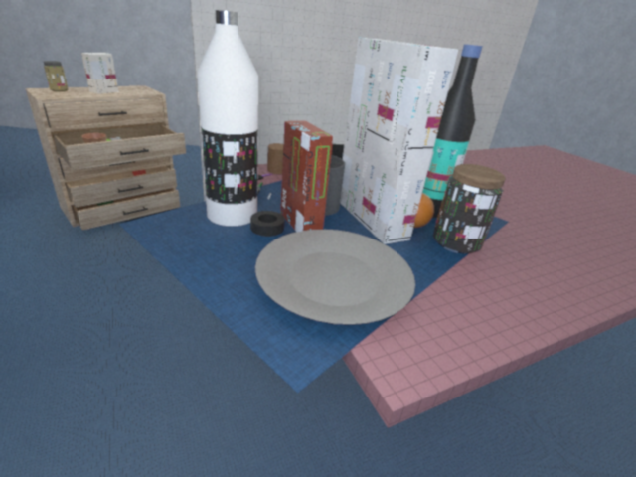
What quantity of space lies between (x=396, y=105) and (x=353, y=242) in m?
0.215

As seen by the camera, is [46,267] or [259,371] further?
[46,267]

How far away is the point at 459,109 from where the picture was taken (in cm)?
62.2

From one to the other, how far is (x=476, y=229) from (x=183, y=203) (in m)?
1.832

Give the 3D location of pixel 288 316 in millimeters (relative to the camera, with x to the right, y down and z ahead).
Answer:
(-35, 94, 439)

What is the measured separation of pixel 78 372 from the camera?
1.074 metres

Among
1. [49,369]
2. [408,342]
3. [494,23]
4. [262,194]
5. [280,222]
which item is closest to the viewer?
[408,342]

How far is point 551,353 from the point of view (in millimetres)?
458

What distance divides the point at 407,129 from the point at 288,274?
26.5cm

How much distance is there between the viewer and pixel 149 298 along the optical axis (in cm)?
137.4

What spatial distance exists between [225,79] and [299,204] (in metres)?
0.211

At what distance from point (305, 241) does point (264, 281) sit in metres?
0.125

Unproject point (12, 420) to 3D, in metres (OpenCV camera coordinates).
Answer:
(-0.787, 0.469, 0.935)

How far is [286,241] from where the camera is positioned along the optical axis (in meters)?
0.557

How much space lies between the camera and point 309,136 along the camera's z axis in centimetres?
52.0

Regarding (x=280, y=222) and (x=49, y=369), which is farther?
(x=49, y=369)

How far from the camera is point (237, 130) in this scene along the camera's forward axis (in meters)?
0.540

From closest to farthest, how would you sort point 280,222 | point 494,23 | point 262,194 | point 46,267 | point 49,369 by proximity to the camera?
point 280,222 → point 262,194 → point 49,369 → point 494,23 → point 46,267

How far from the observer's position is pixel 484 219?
0.568 meters

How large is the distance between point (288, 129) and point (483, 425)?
39.27 inches

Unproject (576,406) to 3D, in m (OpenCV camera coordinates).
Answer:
(0.804, 0.523, 1.128)

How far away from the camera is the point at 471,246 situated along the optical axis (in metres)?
0.592
